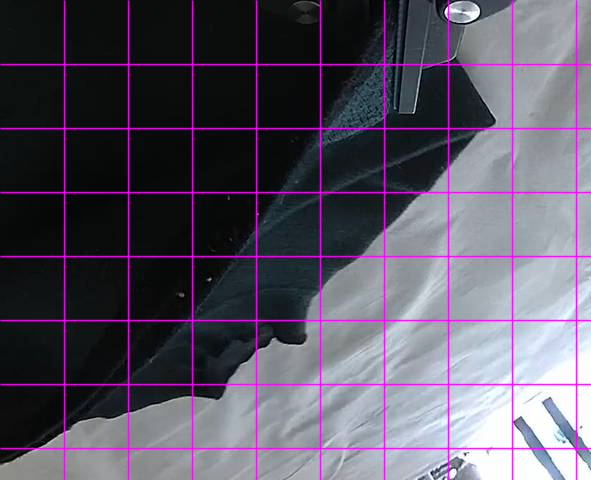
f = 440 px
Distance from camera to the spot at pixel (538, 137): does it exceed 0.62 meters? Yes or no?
no

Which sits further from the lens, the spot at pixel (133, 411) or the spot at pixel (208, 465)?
spot at pixel (208, 465)

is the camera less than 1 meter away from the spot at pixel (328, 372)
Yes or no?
yes

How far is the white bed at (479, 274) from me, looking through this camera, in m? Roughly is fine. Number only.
0.41

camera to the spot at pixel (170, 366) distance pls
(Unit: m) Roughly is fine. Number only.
0.34

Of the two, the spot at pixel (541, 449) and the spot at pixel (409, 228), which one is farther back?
spot at pixel (541, 449)

